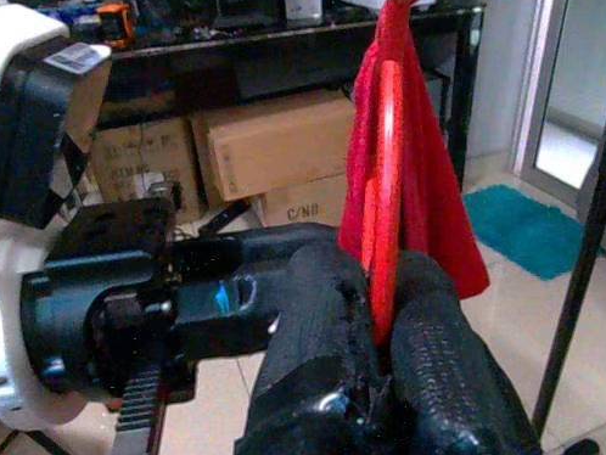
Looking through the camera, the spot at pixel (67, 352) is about 5.1 in away.
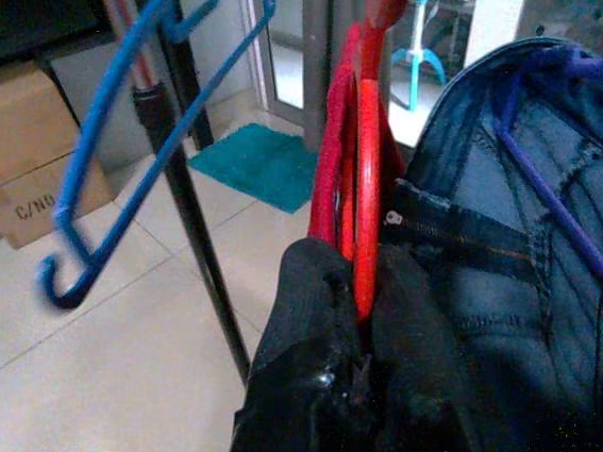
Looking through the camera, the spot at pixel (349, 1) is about 35.3 in away.
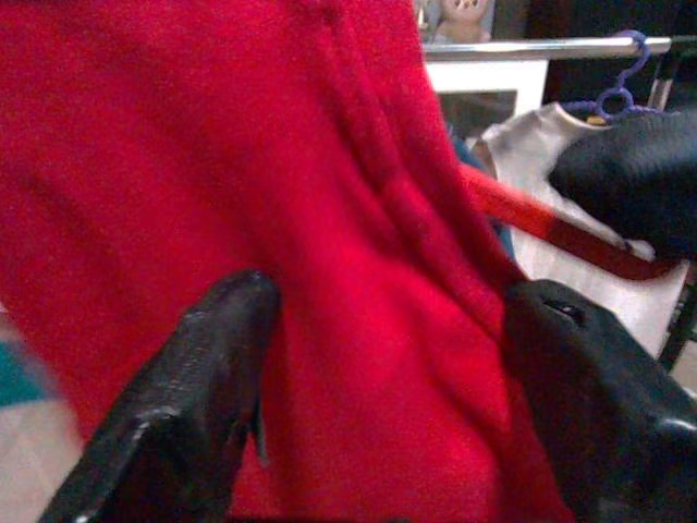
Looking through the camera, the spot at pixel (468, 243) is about 3.9 in away.
